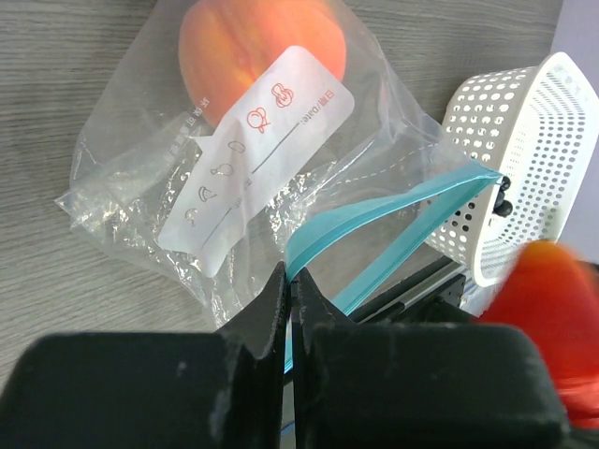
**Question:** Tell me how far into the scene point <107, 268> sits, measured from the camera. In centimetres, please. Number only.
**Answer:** 20.5

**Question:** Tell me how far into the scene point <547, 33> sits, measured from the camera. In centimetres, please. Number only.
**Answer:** 51.1

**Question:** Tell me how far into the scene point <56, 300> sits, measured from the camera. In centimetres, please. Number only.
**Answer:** 19.2

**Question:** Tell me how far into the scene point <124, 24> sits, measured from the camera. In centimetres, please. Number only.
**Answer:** 17.3

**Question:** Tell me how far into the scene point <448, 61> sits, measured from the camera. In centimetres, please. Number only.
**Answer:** 36.8

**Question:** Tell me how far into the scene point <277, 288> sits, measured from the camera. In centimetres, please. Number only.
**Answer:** 11.5

